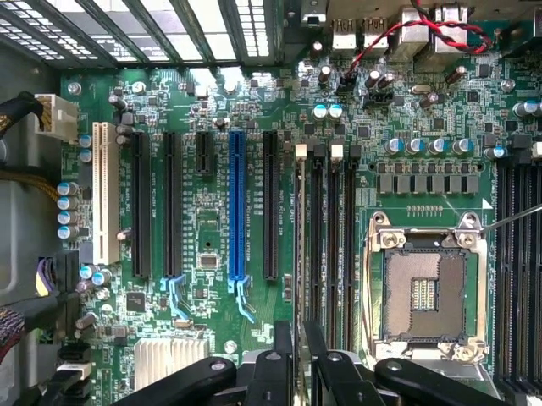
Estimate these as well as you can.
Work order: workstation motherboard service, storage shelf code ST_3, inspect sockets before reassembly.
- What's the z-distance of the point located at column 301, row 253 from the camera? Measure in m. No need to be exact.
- 0.20 m
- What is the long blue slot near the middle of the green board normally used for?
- Plugging in an expansion card
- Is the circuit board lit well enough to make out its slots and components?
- Yes, the board is brightly lit and its parts are easy to make out.
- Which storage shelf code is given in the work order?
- ST_3
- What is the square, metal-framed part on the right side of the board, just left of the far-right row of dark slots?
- It is a processor socket with no heatsink on it.
